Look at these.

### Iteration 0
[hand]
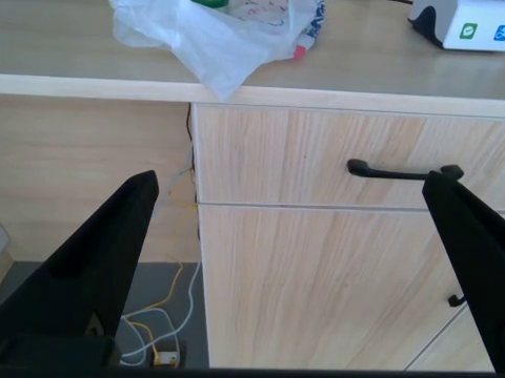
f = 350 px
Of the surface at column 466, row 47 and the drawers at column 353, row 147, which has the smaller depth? The drawers at column 353, row 147.
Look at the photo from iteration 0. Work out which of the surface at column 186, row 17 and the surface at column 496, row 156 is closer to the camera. The surface at column 186, row 17.
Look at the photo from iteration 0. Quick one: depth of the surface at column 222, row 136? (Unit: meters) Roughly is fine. 0.34 metres.

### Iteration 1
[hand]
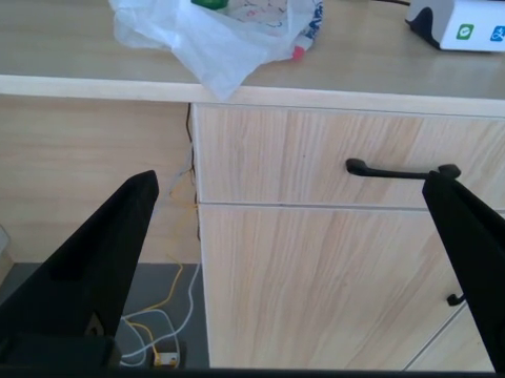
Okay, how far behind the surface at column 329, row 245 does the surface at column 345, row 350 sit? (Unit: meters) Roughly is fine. 0.23 metres.
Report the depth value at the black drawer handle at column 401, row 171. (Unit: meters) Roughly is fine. 0.38 metres.
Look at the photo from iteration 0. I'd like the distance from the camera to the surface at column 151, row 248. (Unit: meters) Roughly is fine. 1.22 metres.
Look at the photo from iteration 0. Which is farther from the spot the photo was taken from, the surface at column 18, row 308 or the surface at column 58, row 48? The surface at column 58, row 48.
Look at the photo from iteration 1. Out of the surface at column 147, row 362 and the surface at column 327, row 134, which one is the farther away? The surface at column 147, row 362.
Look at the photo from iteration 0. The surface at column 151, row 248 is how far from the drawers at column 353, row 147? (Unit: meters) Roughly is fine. 1.01 metres.
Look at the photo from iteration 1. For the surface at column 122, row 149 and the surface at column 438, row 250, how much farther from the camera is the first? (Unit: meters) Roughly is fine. 0.46 metres.
